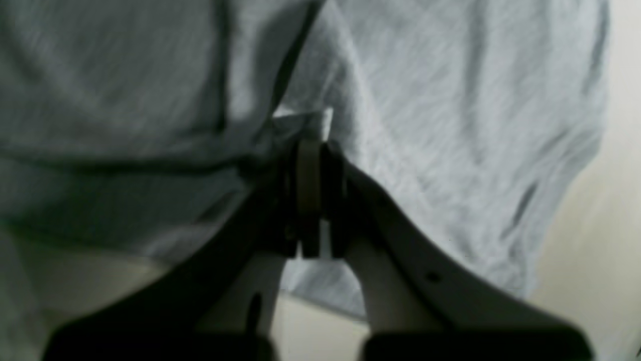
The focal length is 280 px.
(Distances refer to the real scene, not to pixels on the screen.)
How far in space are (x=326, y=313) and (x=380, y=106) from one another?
14.8 centimetres

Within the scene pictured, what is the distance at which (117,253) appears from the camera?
0.476 ft

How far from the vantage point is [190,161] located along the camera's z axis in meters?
0.15

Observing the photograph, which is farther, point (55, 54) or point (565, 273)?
point (565, 273)

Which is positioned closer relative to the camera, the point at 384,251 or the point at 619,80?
the point at 384,251

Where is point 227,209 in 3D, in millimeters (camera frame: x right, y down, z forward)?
(-53, 16, 157)

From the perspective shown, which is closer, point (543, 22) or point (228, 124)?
point (228, 124)

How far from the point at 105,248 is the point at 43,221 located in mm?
29

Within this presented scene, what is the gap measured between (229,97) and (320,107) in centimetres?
5.1

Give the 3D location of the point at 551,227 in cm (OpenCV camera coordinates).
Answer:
(21.7, 4.3, 25.4)

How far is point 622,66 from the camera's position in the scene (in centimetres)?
25.5

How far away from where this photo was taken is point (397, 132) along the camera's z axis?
19.0 cm

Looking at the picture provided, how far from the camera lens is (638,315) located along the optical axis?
1.084 feet

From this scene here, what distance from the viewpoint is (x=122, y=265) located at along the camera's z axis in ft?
0.48

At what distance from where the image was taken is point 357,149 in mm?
173

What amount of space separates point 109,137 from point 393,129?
6.44 inches

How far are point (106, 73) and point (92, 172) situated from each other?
0.05m

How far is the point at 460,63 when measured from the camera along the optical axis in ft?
0.65

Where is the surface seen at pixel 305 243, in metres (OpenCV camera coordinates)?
(-0.005, 0.023, 0.099)

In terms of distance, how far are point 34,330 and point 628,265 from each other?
0.53 m

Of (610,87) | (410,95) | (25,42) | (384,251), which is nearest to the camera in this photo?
(384,251)

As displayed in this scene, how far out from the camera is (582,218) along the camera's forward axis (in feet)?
0.88

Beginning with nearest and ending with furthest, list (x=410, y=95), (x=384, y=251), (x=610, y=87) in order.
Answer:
(x=384, y=251), (x=410, y=95), (x=610, y=87)
